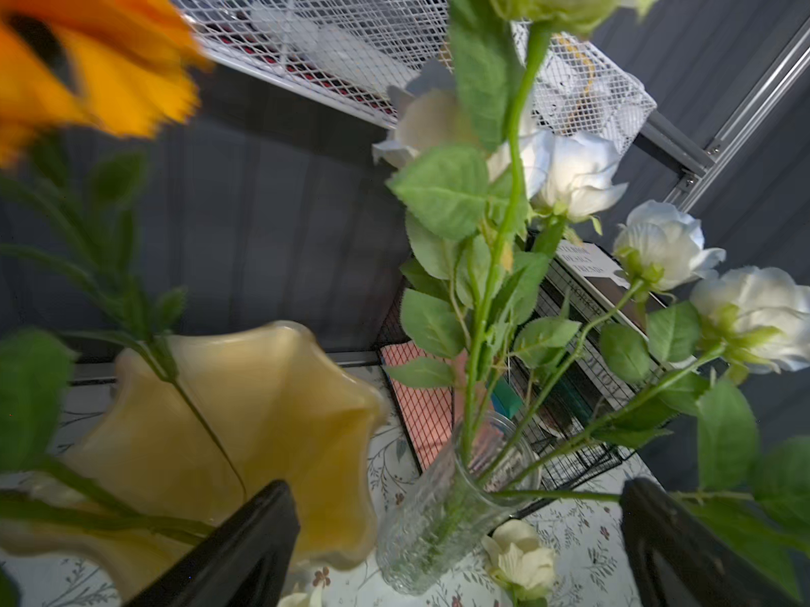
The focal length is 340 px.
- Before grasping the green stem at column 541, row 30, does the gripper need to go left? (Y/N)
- N
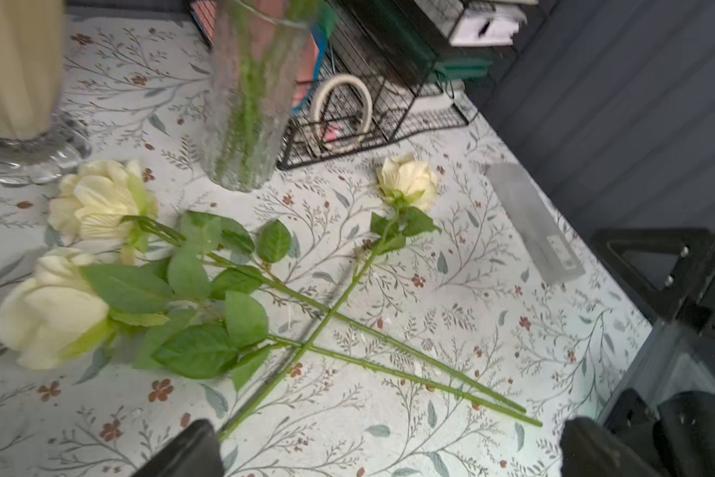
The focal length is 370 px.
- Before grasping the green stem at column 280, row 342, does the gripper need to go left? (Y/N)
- Y
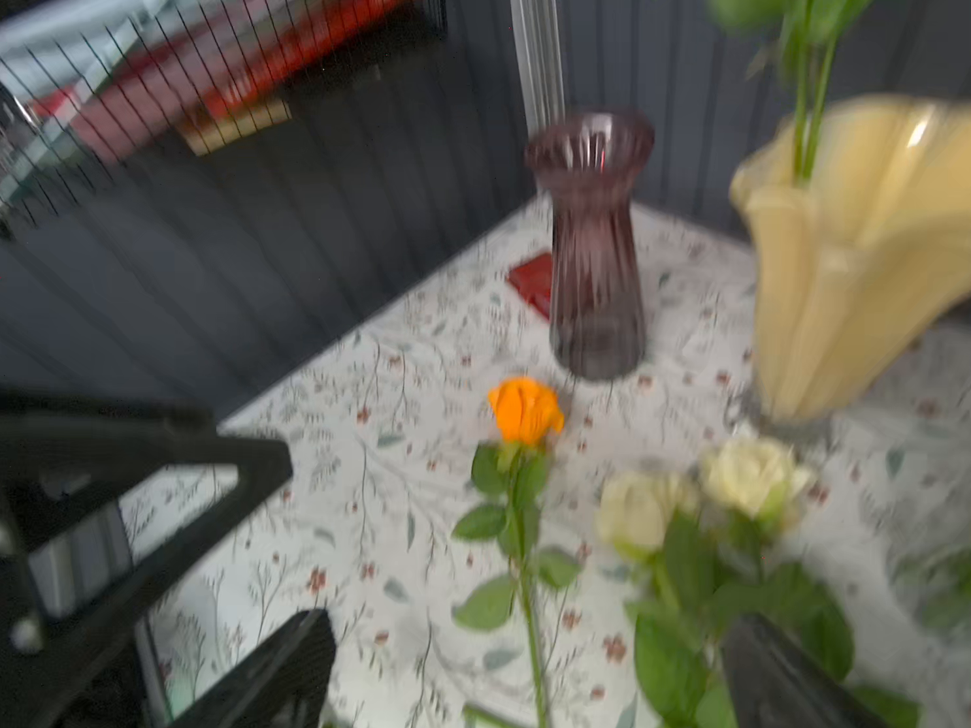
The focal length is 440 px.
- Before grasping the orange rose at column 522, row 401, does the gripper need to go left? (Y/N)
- Y
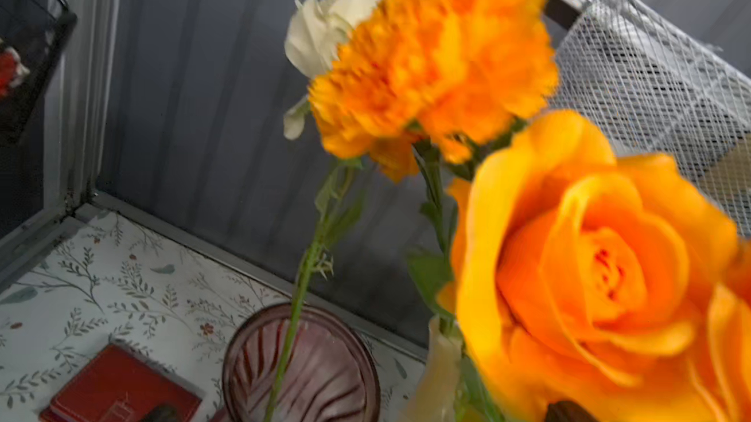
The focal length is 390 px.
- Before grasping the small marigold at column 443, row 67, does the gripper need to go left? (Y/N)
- N
